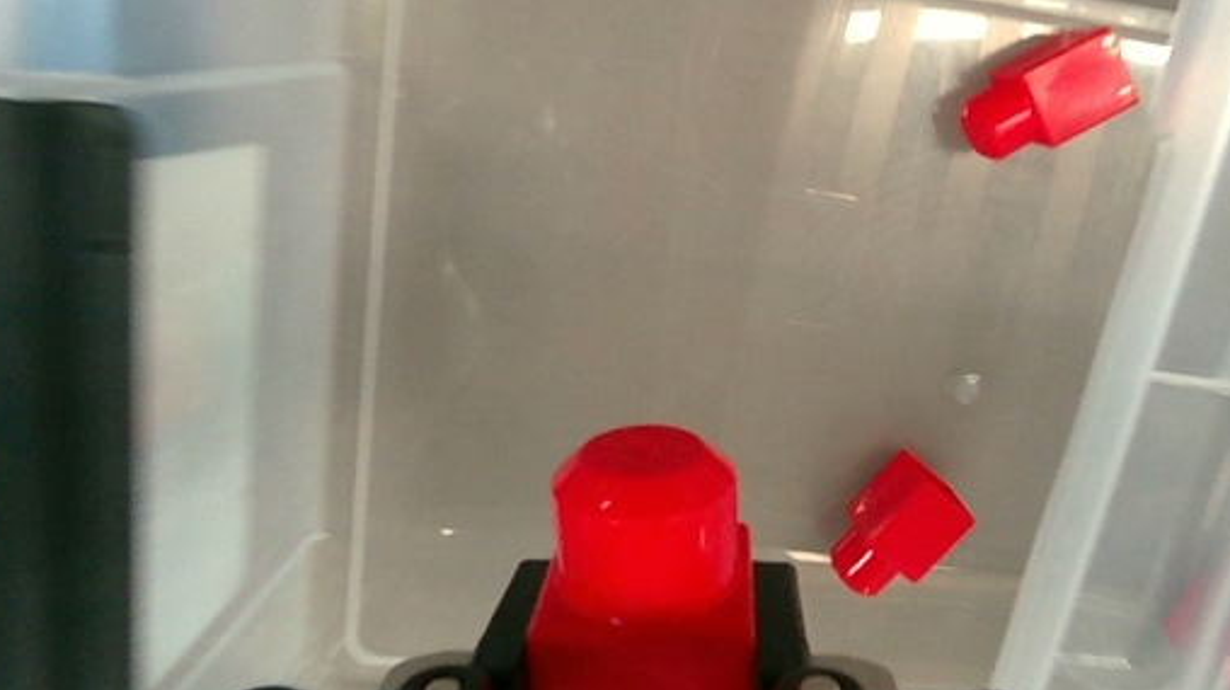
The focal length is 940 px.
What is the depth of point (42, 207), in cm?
18.3
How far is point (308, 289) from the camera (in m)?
0.346
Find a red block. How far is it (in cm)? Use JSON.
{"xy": [642, 625], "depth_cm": 12.5}
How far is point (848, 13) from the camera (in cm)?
35.1
